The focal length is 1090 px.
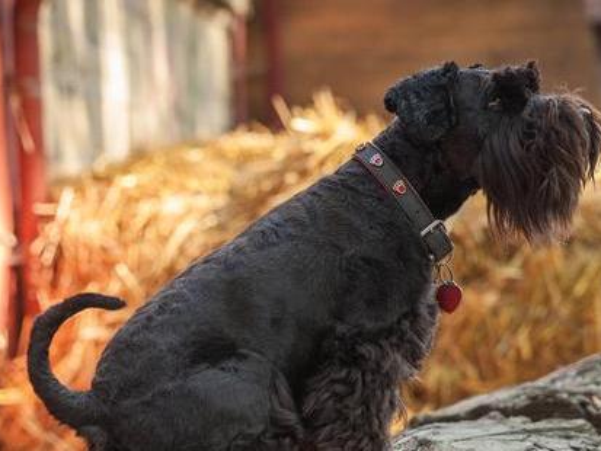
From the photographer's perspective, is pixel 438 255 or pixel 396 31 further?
pixel 396 31

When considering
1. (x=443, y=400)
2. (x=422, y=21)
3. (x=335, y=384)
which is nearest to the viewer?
(x=335, y=384)

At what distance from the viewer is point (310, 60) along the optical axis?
1217 centimetres

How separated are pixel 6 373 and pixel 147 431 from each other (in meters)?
3.11

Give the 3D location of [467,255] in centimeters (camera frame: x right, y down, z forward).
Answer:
(99, 18, 639)

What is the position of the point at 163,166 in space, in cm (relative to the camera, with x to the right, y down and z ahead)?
(-91, -39, 730)

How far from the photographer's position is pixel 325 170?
6522mm

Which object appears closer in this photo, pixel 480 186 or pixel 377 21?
pixel 480 186

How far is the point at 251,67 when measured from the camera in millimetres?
12456

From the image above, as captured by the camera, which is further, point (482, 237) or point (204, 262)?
point (482, 237)

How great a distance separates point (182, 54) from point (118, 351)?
680 cm

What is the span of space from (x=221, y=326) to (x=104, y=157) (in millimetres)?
4528

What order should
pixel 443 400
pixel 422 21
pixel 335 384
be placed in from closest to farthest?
pixel 335 384 < pixel 443 400 < pixel 422 21

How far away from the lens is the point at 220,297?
9.62 ft

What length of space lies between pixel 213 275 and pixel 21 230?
3169 mm

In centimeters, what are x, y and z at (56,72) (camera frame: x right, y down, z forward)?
(-145, -91, 653)

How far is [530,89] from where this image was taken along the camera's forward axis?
319 cm

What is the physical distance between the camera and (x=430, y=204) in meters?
3.22

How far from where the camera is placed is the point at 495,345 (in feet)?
20.1

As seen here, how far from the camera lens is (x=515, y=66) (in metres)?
3.18

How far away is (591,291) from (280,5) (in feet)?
22.5

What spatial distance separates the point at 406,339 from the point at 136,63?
551 centimetres

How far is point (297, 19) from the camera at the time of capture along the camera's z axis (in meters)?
12.3
